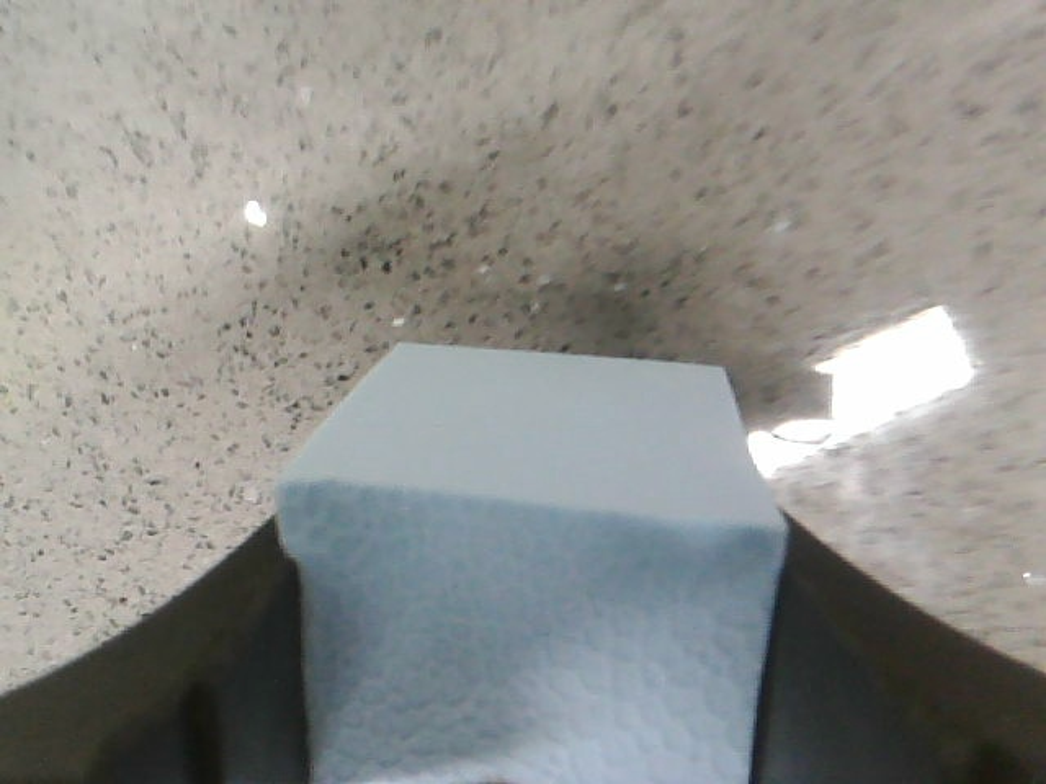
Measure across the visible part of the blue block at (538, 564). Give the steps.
Physical size ~ 5.5 cm
Opposite edges: (299, 564), (780, 564)
Size in pixels = 780 - 299 = 481 px
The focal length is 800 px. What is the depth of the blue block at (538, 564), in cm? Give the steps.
Distance = focal length * physical size / size in pixels = 800 * 5.5 / 481 = 9.1 cm
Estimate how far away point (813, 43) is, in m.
0.169
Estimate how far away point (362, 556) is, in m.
0.093
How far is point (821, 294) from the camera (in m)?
0.177
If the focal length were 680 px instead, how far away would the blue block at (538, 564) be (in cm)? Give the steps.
Distance = focal length * physical size / size in pixels = 680 * 5.5 / 481 = 7.8 cm
